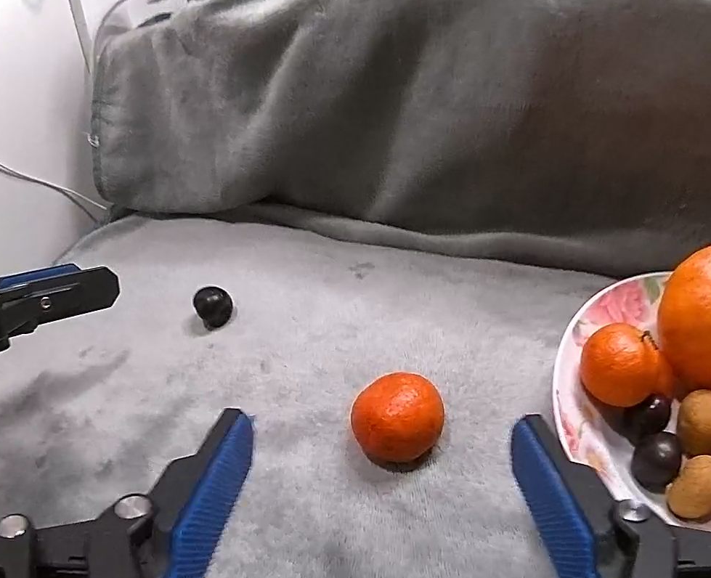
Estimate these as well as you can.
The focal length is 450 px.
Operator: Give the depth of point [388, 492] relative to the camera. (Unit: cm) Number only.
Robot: 17.7
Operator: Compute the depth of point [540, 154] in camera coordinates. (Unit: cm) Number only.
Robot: 23.9
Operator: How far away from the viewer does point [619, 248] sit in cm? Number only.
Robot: 25.7
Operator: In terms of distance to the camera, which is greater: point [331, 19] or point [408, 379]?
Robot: point [331, 19]
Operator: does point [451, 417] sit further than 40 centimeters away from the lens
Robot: no
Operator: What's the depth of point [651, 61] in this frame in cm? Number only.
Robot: 17.5
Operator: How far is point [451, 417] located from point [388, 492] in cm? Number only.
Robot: 4.8
